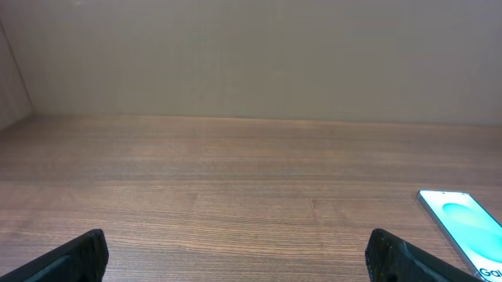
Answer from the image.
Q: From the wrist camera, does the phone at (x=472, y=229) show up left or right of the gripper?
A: right
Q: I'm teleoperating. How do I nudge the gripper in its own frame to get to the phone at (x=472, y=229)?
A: right by 0.284 m, down by 0.157 m, forward by 0.176 m
